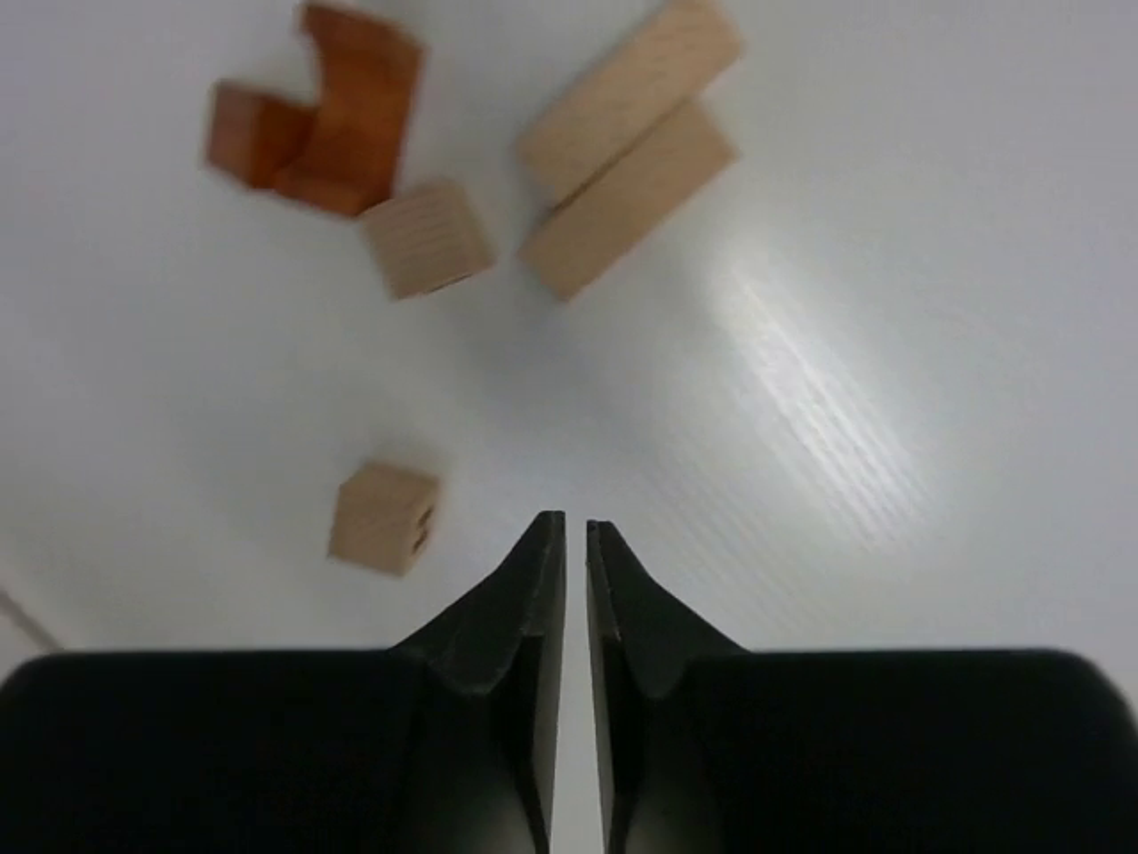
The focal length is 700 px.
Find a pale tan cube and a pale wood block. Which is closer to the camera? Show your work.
Pale tan cube: pixel (384, 506), depth ~ 24.6 cm
Pale wood block: pixel (689, 43), depth ~ 21.3 cm
Comparison: 21.3 < 24.6
Answer: pale wood block
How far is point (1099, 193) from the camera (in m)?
0.22
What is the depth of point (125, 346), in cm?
27.2
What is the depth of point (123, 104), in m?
0.25
